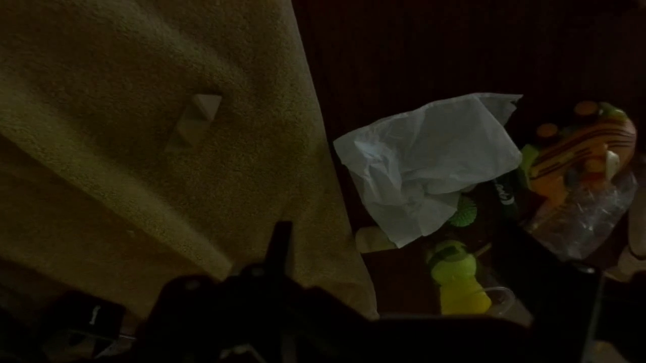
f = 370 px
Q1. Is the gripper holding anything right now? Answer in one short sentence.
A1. No, it doesn't appear to be holding anything.

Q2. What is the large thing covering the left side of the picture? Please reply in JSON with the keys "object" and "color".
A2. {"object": "fabric, like a towel or blanket", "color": "tan"}

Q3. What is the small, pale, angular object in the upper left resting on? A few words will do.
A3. On the tan fabric

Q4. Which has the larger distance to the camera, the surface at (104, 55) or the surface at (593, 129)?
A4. My answer is the surface at (593, 129).

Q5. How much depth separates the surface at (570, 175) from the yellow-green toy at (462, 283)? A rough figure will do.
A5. by 6 cm

